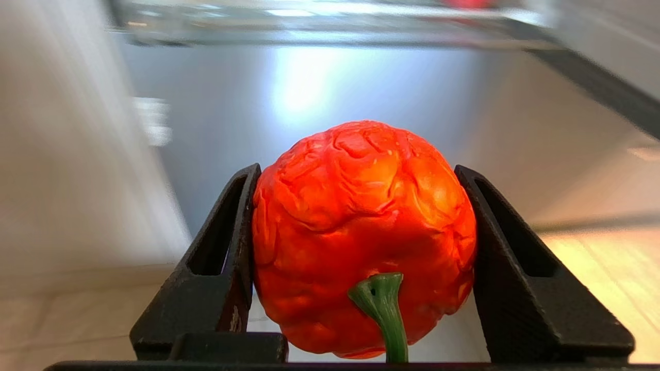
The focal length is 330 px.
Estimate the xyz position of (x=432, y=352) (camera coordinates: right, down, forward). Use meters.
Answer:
(0.274, 0.451, 0.891)

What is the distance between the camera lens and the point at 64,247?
923 millimetres

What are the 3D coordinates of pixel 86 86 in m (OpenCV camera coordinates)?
(-0.412, -0.168, 0.549)

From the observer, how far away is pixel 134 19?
472 mm

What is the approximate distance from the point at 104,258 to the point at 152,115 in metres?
0.612

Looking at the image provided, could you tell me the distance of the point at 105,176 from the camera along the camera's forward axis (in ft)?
2.297

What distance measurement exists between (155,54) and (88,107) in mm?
183

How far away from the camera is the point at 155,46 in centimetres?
49.9

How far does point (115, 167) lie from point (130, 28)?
31.8cm

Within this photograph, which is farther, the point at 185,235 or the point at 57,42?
the point at 185,235

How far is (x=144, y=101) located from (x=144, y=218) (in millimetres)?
354

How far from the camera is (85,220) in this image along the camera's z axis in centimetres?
82.0

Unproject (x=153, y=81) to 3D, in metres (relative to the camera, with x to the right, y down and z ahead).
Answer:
(-0.291, -0.173, 0.537)

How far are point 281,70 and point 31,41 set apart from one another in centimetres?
38.2

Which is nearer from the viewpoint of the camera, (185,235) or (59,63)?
(59,63)

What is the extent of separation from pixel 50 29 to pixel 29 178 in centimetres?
40.5

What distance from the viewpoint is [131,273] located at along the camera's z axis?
3.296 ft

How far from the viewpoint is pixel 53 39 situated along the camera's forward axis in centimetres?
49.3

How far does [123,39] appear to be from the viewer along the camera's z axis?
1.609 ft

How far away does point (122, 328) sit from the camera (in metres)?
0.912

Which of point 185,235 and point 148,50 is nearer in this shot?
point 148,50
